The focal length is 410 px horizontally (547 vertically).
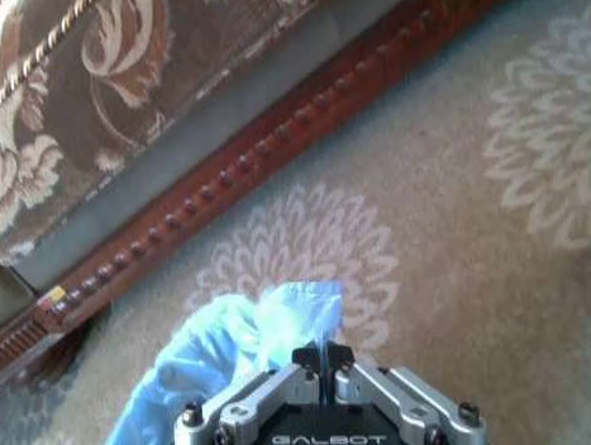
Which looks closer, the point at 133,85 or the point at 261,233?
the point at 133,85

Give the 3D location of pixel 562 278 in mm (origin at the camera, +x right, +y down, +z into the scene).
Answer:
(308, 48, 475)

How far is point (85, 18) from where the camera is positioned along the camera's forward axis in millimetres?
527

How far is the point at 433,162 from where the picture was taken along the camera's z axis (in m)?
0.671

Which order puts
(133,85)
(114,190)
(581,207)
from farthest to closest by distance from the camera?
(114,190)
(133,85)
(581,207)

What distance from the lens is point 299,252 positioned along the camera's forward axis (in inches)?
28.72

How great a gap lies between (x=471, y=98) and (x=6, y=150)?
0.717 m

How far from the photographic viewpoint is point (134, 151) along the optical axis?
60.7 centimetres

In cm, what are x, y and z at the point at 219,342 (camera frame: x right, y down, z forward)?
(-5.5, 6.5, 29.8)

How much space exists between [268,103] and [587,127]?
466 mm

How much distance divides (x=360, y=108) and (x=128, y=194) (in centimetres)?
42.2

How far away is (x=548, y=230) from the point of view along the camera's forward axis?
513 millimetres

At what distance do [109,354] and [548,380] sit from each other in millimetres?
793

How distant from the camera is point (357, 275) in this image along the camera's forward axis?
2.088 ft

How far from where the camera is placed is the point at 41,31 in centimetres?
53.6

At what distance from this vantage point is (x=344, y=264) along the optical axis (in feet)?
2.173

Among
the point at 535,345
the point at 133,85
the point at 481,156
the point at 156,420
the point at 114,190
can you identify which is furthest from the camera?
the point at 114,190

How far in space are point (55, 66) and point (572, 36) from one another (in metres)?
0.770

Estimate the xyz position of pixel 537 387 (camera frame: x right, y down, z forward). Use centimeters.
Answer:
(25.4, 13.0, 43.3)

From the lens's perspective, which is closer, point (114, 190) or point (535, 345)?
point (535, 345)

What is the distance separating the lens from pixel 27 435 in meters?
0.865

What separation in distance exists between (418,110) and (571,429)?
46.8 cm
